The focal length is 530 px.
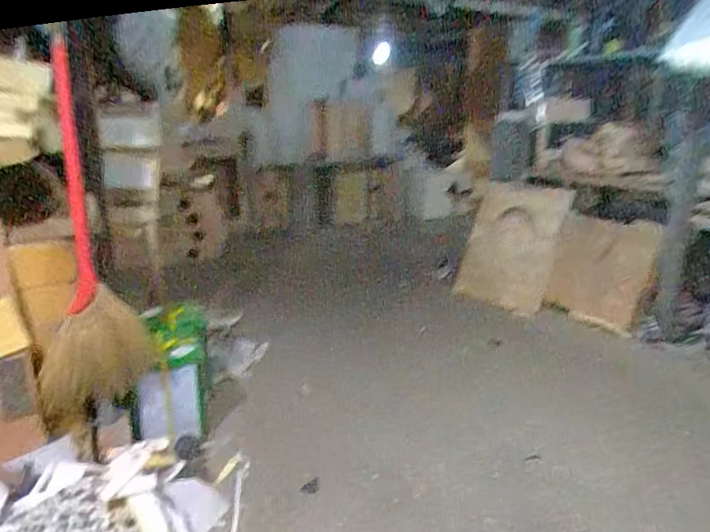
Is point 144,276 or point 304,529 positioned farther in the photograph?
point 144,276

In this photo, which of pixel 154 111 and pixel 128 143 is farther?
pixel 128 143

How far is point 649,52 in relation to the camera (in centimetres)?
242.3

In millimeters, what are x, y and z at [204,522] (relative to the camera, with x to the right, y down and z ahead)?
(-418, 709, 1469)

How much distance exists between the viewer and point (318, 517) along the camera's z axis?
5.131 ft

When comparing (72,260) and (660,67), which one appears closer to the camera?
(72,260)

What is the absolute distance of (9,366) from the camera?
1488mm

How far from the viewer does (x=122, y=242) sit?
2346 mm

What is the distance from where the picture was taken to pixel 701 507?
165.2 cm

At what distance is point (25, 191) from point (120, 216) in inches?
33.84

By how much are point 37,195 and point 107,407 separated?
0.668m

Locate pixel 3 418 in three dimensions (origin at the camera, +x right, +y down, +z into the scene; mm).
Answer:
(-949, 412, 1433)

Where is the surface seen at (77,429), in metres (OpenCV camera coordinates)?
(-0.828, 0.488, 1.583)

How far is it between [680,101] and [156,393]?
255.9 centimetres

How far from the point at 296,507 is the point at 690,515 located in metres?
1.204

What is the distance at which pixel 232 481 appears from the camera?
1.677 meters

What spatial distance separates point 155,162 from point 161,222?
56.1 cm

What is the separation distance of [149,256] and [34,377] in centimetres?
105.9

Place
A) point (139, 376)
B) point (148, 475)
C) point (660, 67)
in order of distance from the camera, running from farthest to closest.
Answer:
point (660, 67) > point (139, 376) > point (148, 475)

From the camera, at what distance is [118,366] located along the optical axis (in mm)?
1640

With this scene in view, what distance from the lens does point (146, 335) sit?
1.761 metres

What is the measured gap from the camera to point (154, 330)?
1.816m

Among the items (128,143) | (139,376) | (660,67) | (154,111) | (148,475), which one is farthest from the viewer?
(660,67)
